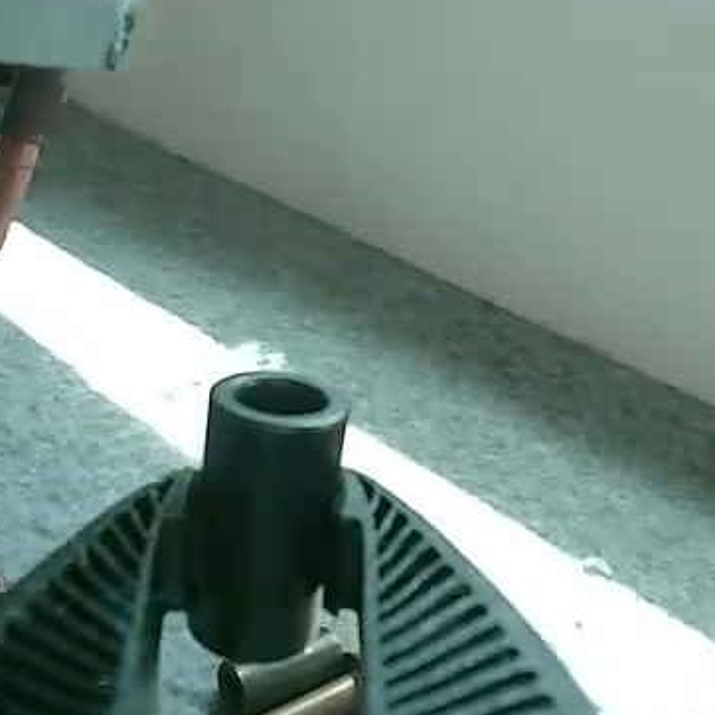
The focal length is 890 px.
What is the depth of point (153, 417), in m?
0.374
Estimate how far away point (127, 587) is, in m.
0.101
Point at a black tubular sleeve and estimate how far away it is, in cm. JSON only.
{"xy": [273, 463], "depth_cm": 11.5}
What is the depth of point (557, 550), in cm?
34.4
